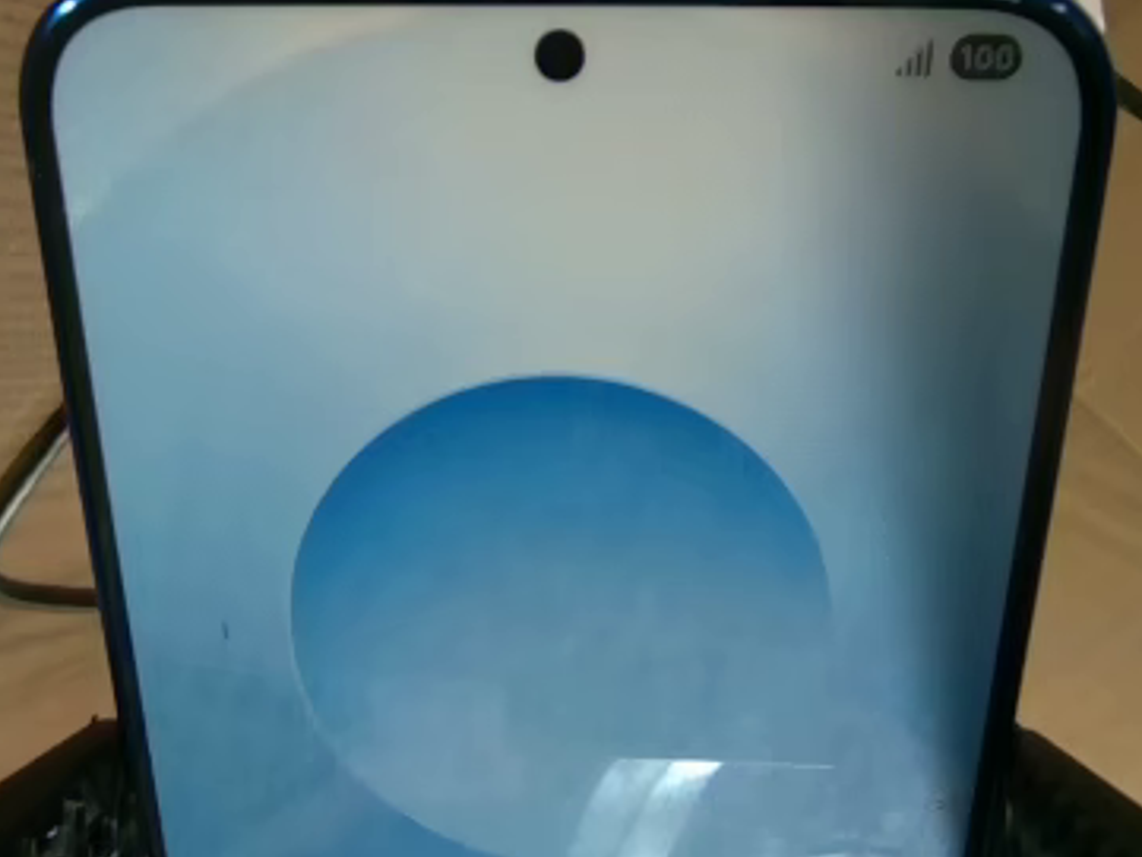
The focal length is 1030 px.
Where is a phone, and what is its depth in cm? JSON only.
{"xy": [571, 267], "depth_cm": 7.3}
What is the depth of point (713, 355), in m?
0.07
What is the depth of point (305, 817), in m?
0.09
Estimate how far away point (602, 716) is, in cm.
8.4
